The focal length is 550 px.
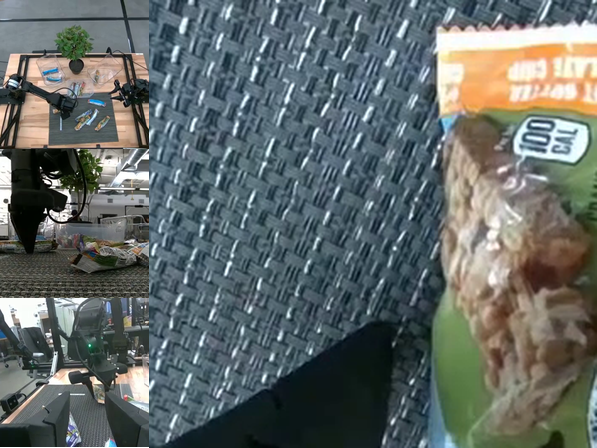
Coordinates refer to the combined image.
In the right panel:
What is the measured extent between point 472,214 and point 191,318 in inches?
2.45

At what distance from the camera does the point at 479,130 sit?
9.0cm

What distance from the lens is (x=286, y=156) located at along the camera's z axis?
0.104 metres

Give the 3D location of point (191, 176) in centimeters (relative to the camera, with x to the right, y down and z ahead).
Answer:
(-3.3, -0.9, 10.8)

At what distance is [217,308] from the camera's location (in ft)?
0.373

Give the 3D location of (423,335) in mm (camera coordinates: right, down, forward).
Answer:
(10, 22, 107)

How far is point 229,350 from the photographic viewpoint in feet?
0.379

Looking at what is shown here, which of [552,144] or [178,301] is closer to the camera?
[552,144]

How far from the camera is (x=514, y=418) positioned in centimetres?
8.7

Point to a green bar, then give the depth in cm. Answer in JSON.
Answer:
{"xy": [545, 281], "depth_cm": 8.3}

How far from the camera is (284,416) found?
0.224 ft

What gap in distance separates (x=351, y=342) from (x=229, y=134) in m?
0.044

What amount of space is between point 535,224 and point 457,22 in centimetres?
3.7

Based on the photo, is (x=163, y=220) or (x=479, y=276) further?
(x=163, y=220)

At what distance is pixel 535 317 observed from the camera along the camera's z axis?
0.273 feet

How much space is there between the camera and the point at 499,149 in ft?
0.288

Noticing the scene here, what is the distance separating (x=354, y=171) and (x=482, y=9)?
0.036 metres
